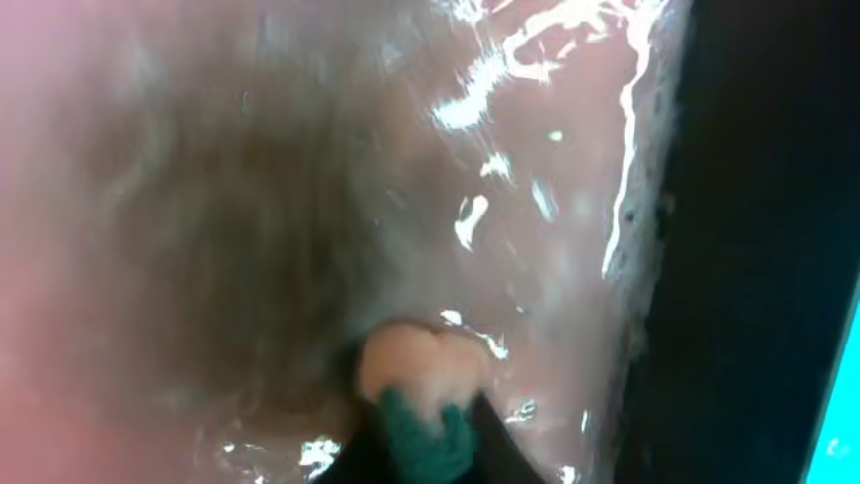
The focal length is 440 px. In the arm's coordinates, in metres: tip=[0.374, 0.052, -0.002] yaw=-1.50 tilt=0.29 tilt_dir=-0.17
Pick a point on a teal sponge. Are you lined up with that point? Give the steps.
Teal sponge: at (419, 429)
Spot straight below the gripper: (426, 397)
Offset right in the picture ≈ -0.003 m
Offset up in the picture ≈ 0.008 m, ignoring height (the point only appears below the landing spot because of the viewpoint)
Picture right, in the arm's axes = (cos(yaw), sin(yaw)) = (cos(-1.50), sin(-1.50)) = (0.071, -0.997)
Picture up, in the arm's axes = (-sin(yaw), cos(yaw)) = (0.997, 0.071)
Move = offset right × picture right + offset up × picture up = -0.003 × (0.071, -0.997) + 0.008 × (0.997, 0.071) = (0.008, 0.004) m
New position = tip + move = (0.374, 0.052) + (0.008, 0.004) = (0.382, 0.056) m
Distance to move = √(0.008² + 0.004²) = 0.009 m
Lined up (within 0.02 m)? 0.009 < 0.02, so yes
